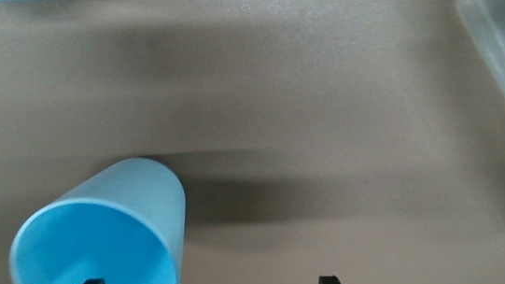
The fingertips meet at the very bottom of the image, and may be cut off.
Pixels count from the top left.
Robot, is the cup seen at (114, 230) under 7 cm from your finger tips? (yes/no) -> No
